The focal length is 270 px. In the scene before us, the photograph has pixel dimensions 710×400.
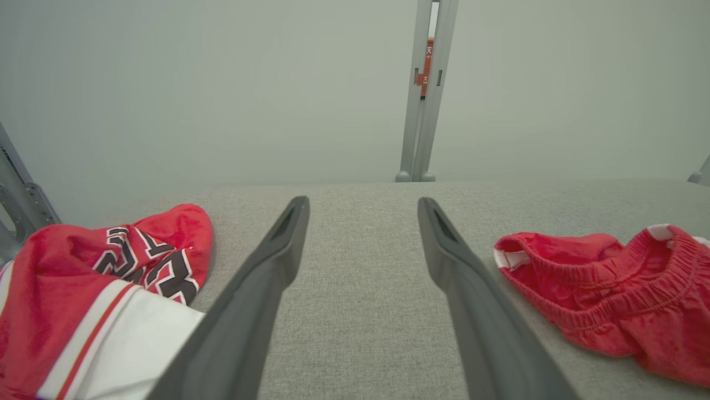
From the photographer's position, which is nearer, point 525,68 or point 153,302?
point 153,302

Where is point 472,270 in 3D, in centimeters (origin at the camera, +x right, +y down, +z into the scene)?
(3.1, 2.1, 7.2)

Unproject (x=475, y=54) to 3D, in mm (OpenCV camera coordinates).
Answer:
(265, -302, 593)

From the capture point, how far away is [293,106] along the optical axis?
0.627m

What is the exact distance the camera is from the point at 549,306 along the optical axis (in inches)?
7.90

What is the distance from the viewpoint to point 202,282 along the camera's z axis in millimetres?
239

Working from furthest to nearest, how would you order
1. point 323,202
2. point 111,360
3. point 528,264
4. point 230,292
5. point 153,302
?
point 323,202, point 528,264, point 153,302, point 111,360, point 230,292

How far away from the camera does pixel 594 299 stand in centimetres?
18.8

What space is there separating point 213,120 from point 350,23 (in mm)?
377

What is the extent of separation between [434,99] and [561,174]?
1.492 ft

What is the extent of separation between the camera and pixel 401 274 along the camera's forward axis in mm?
252

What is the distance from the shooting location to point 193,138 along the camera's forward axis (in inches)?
25.38

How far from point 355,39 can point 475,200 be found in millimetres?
420

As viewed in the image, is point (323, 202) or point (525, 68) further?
point (525, 68)

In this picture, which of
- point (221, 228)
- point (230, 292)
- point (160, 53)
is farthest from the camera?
point (160, 53)

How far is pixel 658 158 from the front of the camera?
0.759 meters

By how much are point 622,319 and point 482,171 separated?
0.605 m

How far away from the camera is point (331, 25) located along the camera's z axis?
1.816 ft

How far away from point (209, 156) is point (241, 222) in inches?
17.15

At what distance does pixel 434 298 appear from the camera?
230mm

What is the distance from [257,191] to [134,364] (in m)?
0.251

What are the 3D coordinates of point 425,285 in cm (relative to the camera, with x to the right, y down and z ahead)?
(6.3, 8.5, 24.2)
